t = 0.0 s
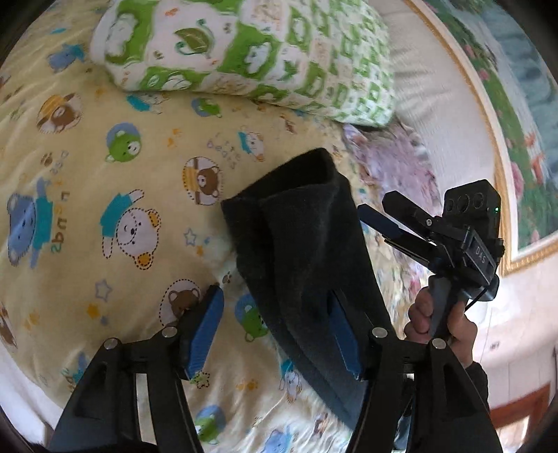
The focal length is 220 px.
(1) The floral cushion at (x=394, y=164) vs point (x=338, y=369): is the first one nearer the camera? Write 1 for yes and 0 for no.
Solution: 0
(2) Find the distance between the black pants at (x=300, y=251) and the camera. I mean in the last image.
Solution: 11.4cm.
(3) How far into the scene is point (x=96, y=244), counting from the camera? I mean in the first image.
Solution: 7.1cm.
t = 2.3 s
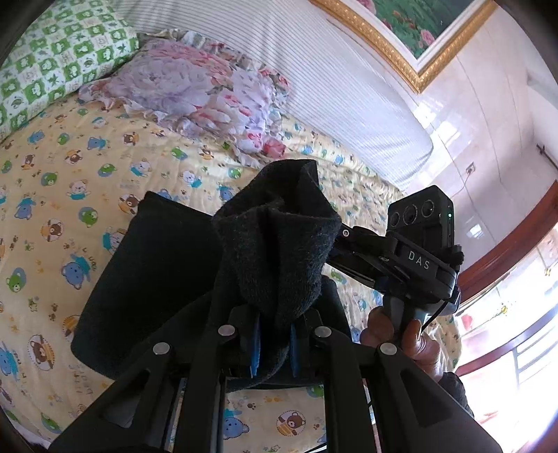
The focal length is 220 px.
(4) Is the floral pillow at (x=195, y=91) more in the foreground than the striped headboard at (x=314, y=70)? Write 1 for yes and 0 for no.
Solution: 1
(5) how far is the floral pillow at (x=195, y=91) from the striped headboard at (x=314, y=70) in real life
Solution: 34.3cm.
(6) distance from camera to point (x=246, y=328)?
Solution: 8.1cm.
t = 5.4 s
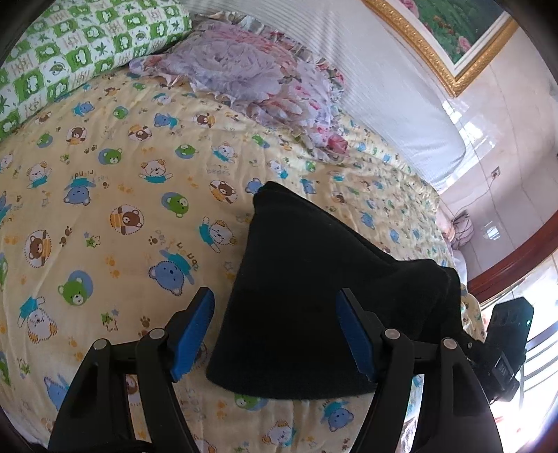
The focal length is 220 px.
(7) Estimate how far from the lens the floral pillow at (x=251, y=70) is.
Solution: 30.3cm.
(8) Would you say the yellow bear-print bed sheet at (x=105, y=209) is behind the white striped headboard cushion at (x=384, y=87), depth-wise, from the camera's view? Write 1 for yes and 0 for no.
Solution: 0
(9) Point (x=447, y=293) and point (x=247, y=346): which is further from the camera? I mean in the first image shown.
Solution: Point (x=447, y=293).
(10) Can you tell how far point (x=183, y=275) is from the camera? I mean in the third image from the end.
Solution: 10.0cm.
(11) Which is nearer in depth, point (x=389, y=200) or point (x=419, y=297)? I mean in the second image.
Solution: Point (x=419, y=297).
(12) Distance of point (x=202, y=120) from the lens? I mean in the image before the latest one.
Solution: 34.7cm.
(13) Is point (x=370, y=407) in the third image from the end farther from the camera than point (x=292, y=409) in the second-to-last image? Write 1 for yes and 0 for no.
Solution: 0
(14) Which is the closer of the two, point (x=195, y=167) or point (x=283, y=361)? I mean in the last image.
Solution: Point (x=283, y=361).
